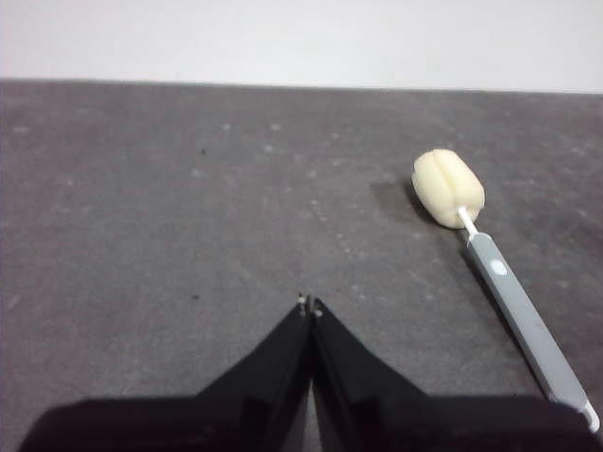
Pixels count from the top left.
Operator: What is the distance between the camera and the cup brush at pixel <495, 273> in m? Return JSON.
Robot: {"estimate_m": 0.321}
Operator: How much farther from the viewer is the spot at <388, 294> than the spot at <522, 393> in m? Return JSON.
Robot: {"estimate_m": 0.065}
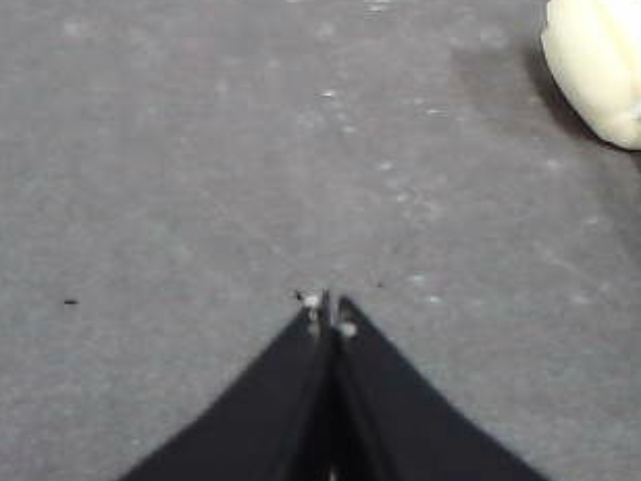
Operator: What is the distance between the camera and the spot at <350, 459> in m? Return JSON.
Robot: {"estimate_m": 0.108}
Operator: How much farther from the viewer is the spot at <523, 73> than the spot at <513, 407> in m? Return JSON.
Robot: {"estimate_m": 0.165}
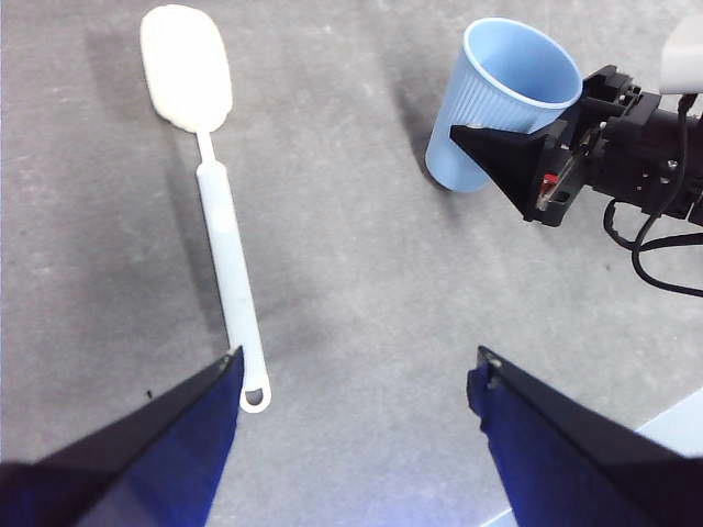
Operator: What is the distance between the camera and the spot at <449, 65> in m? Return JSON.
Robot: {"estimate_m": 0.497}
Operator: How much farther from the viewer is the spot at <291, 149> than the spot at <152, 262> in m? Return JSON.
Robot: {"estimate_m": 0.072}
